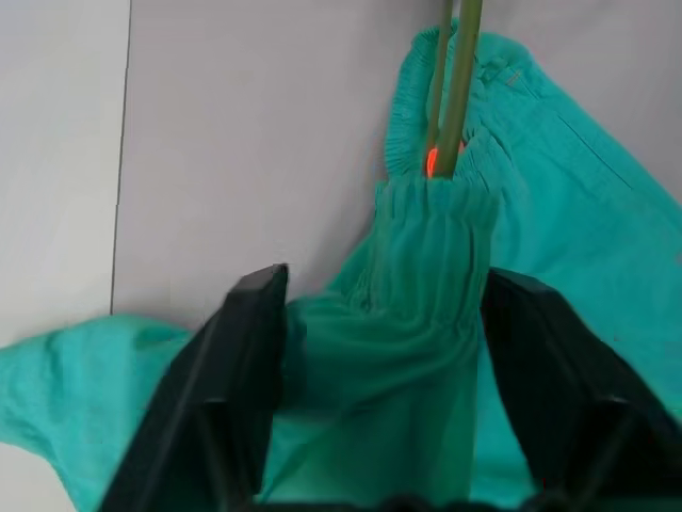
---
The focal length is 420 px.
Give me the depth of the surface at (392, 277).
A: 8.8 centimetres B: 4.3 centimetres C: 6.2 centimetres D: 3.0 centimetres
A: 8.8 centimetres
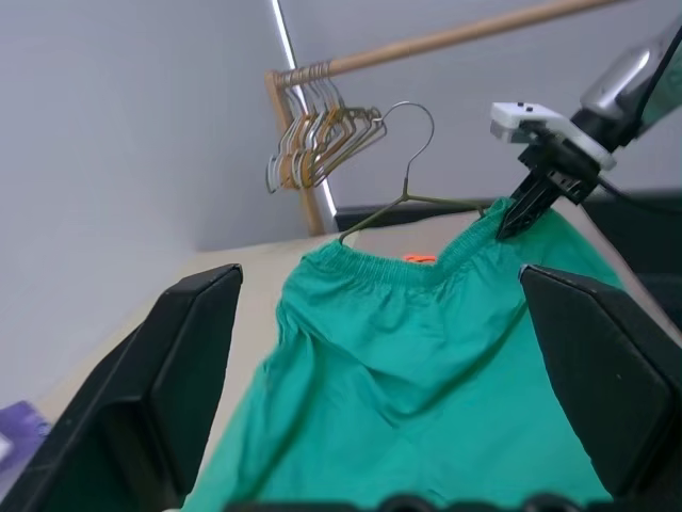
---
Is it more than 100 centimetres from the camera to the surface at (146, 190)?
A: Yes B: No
B: No
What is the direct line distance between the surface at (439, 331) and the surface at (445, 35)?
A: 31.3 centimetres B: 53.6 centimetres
B: 53.6 centimetres
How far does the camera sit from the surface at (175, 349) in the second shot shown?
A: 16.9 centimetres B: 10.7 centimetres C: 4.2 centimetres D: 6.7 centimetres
D: 6.7 centimetres
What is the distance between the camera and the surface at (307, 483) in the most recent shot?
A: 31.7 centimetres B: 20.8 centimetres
A: 31.7 centimetres
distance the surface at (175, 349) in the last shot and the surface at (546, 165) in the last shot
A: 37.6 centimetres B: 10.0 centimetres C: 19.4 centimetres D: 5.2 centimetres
A: 37.6 centimetres
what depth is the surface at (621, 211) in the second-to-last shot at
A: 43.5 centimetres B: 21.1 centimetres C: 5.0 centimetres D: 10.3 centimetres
B: 21.1 centimetres
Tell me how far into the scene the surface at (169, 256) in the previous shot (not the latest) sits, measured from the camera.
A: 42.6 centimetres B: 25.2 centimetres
B: 25.2 centimetres
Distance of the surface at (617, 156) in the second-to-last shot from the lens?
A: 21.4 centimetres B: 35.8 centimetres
A: 21.4 centimetres
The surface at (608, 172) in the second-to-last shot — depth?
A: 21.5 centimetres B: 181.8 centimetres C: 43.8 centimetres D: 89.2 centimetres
A: 21.5 centimetres
